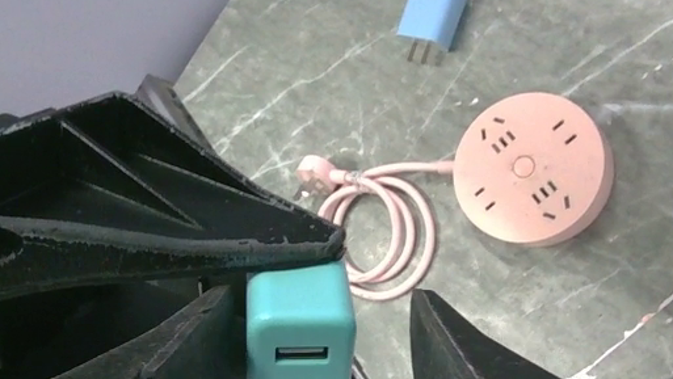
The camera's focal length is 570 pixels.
**Question:** Seen from the camera, does reaching the teal USB charger plug from its right put the hand between the round pink socket hub and the teal USB charger plug?
**Answer:** yes

**Question:** With x growing to the right, is centre_x minus the round pink socket hub's x greater than zero?
**Answer:** no

**Question:** Which would hide a larger part of the camera image when carried close to the lens, the round pink socket hub or the teal USB charger plug?
**Answer:** the round pink socket hub

**Question:** In a largest-first ranking, would it be wrong to place the teal USB charger plug behind the round pink socket hub?
**Answer:** no

**Question:** To touch the round pink socket hub, would the camera have to travel farther than the teal USB charger plug is from it?
**Answer:** yes

